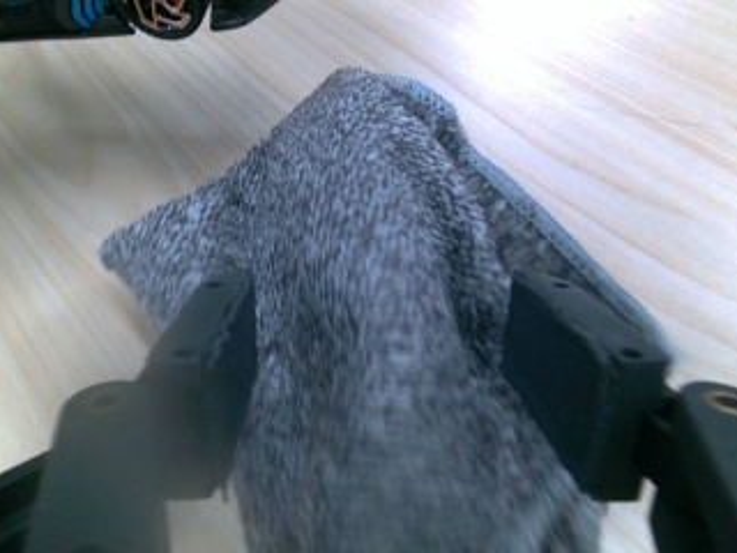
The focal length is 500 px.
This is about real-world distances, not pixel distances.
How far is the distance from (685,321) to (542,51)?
0.395 ft

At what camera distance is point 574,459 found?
7.9 centimetres

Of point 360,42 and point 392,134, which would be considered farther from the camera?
point 360,42

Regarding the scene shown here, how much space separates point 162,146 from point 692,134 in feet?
0.63

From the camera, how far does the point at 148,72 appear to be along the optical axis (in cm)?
20.7

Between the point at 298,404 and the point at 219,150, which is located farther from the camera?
the point at 219,150

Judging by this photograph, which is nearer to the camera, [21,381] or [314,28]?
[21,381]

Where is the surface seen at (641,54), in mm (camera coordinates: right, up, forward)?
(108, 88, 204)

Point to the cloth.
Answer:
(369,300)

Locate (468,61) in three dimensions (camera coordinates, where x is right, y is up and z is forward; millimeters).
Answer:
(40, 87, 204)

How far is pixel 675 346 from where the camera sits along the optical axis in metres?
0.14

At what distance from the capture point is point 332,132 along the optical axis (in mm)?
148

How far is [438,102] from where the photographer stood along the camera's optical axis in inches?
6.26

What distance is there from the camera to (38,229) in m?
0.17

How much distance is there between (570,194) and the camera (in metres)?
0.17

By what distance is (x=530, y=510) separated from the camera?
94 millimetres

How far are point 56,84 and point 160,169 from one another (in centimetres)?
7.6

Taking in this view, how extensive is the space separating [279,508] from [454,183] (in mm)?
89
